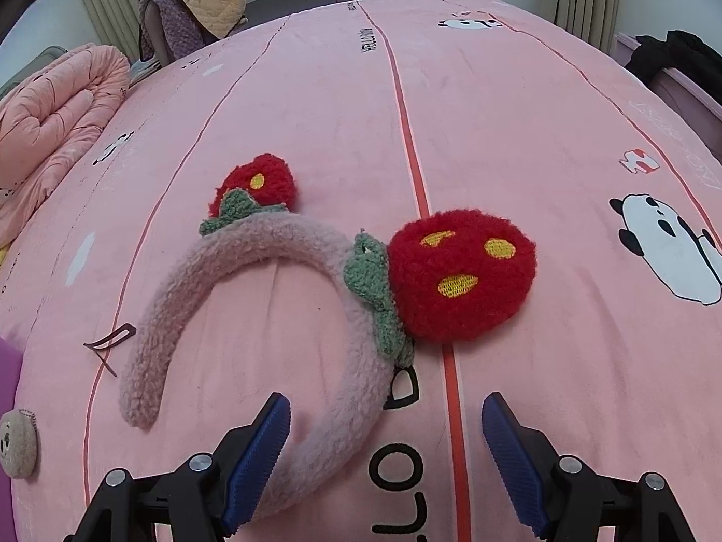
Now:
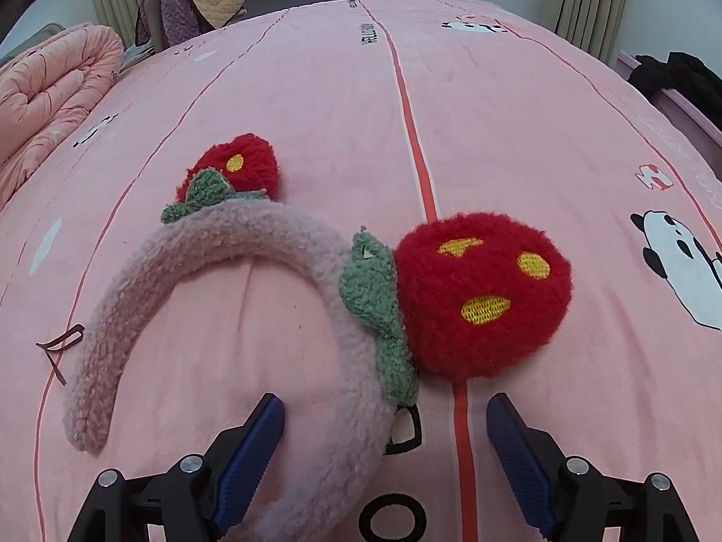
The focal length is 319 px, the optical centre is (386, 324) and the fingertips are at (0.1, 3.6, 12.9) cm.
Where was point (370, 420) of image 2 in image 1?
[369, 372]
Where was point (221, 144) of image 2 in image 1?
[243, 166]
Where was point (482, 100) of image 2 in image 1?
[475, 104]
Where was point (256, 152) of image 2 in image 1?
[274, 171]
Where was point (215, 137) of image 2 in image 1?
[237, 155]
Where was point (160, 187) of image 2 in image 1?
[190, 199]
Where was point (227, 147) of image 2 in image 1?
[249, 168]
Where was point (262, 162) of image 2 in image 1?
[280, 179]
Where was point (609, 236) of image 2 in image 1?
[586, 222]
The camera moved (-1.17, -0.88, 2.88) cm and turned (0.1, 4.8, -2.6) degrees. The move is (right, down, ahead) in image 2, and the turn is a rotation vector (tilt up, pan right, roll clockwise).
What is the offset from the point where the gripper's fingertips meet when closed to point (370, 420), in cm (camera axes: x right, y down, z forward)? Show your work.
Match in image 1: (369, 372)
Lens distortion: small
Corrected for the turn = (369, 372) rotated by (-0.1, -4.8, 2.6) degrees = (340, 372)
Disparity in y = 372 - 420 = -48 px
Pixels from centre = 372 - 324 = 48 px
Depth = (focal length × move down - pixels from centre × move ahead) / disparity = (319 × (-0.88) - 48 × 2.88) / (-48) = (-280.72 - 138.24) / (-48) = -418.96 / (-48) = 8.7 cm
Right of the camera = (x - centre x) × depth / focal length = (370 - 386) × 8.7 / 319 = -0.4 cm
Down from the camera = (y - centre y) × depth / focal length = (420 - 324) × 8.7 / 319 = 2.6 cm
From the fingertips = (right, down, depth) - fingertips = (-0.4, 2.6, 8.7) - (0.1, 3.6, 12.9) = (-0.5, -1.0, -4.2) cm
Between the fingers? no
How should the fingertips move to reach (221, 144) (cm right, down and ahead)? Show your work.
Match in image 1: (243, 166)
Lens distortion: too large to triangulate
Depth by eye ≈ 13.8 cm
Right of the camera ≈ -9.1 cm
Down from the camera ≈ -9.9 cm
From the fingertips = (right, down, depth) - fingertips = (-9.1, -9.9, 13.8) - (0.1, 3.6, 12.9) = (-9.2, -13.5, 0.9) cm
Between the fingers? no
